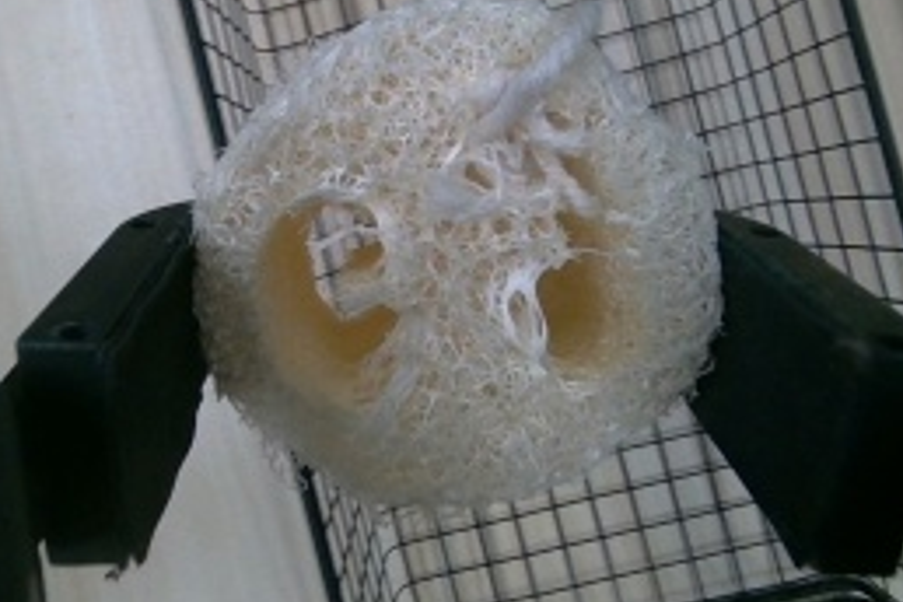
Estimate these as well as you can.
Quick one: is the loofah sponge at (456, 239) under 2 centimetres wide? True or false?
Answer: false
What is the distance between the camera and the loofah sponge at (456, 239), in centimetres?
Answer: 8.0 centimetres
